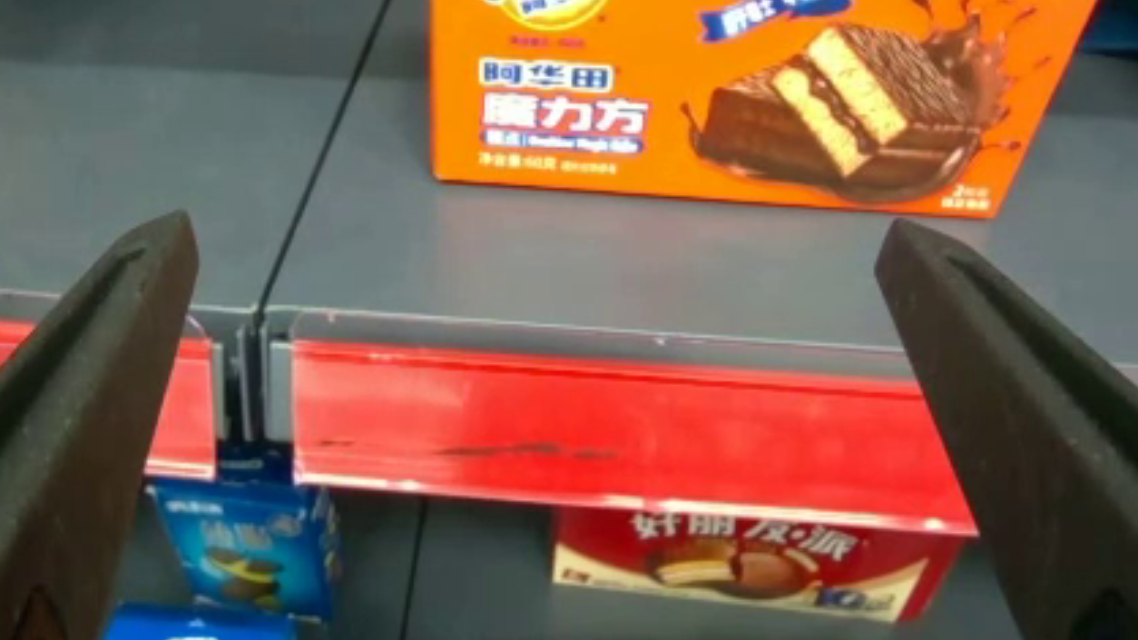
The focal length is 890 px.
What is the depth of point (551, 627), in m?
0.61
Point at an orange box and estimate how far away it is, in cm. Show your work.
Pixel: (760, 14)
Opposite edges: (432, 1), (1080, 30)
Span in the image = √((1080 − 432)² + (30 − 1)²) = 649 px
Actual span ≈ 17.4 cm
Depth = focal length × actual span / span in the image = 890 × 17.4 / 649 = 23.9 cm
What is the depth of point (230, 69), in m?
0.35
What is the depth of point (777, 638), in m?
0.61
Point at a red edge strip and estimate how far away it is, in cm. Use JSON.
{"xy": [464, 423], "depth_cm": 24.2}
